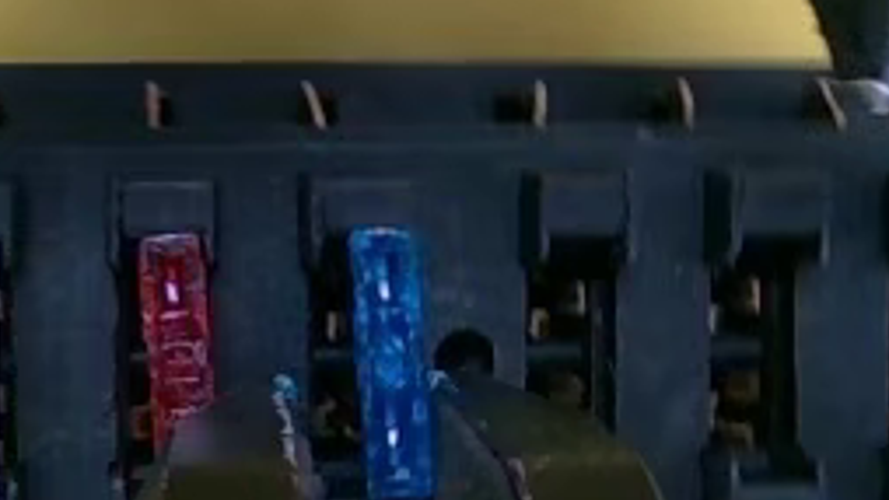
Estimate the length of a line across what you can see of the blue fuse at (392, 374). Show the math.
Actual size ~ 2.2 cm
Opposite edges: (381, 227), (402, 499)
Size in pixels = sqrt((402 - 381)**2 + (499 - 227)**2) = 273 px
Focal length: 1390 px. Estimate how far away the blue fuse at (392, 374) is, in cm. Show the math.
Depth = focal length * actual size / size in pixels = 1390 * 2.2 / 273 = 11.2 cm
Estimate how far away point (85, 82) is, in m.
0.124
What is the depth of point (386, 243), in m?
0.112
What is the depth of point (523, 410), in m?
0.096
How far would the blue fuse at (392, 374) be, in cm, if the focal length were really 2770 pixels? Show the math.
Depth = focal length * actual size / size in pixels = 2770 * 2.2 / 273 = 22.3 cm
